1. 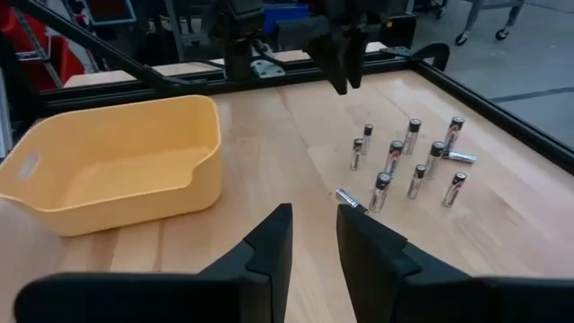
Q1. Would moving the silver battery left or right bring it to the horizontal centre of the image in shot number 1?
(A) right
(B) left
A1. (B) left

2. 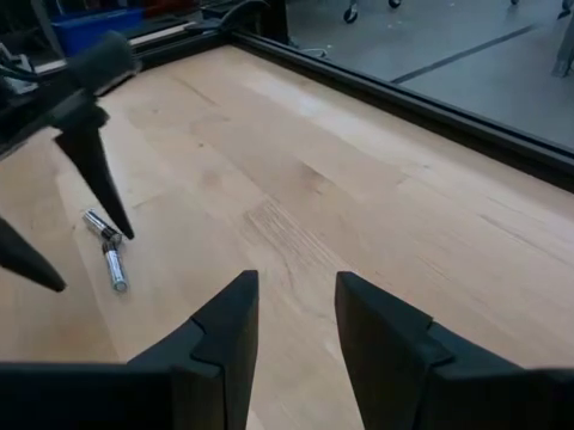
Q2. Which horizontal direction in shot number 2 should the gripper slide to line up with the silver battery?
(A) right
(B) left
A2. (B) left

